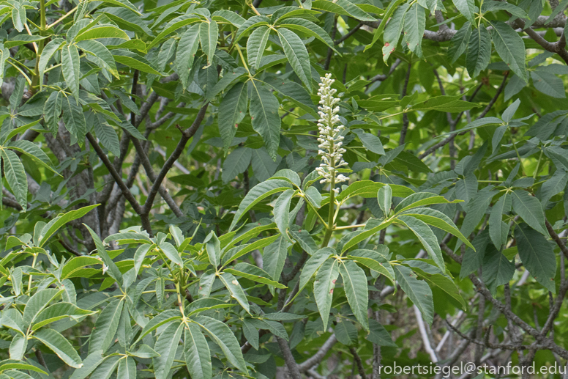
the green leaflet at (265, 116) breadth (centimeters): 4.0
the green leaflet at (265, 116) longest visible dimension (centimeters): 11.5
the thin branch at (175, 155)_width (centimeters): 1.4
the flower stalk at (330, 146) actual length (centimeters): 21.4
